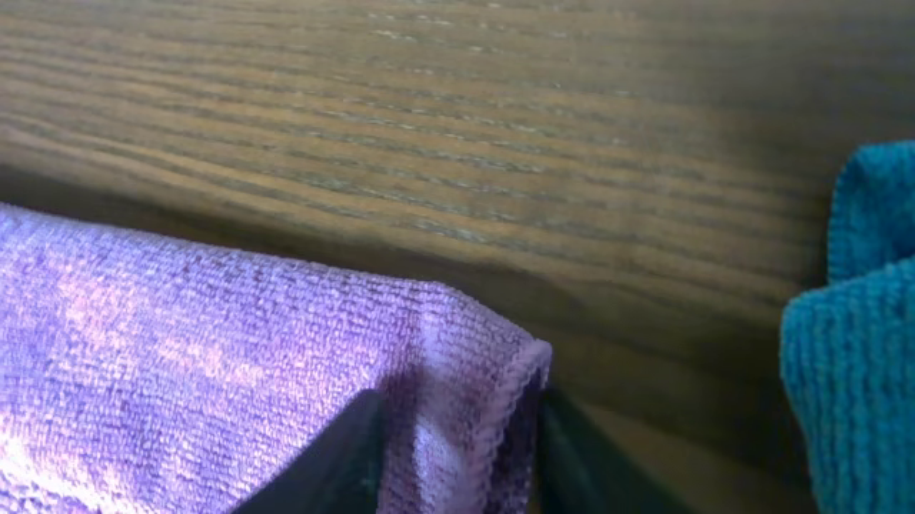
Before approaching the cloth near (189, 349), the arm must first move 5.8 cm left and 1.0 cm up.
The approach depth from the fingertips to the cloth near (189, 349) is about 1.2 cm.
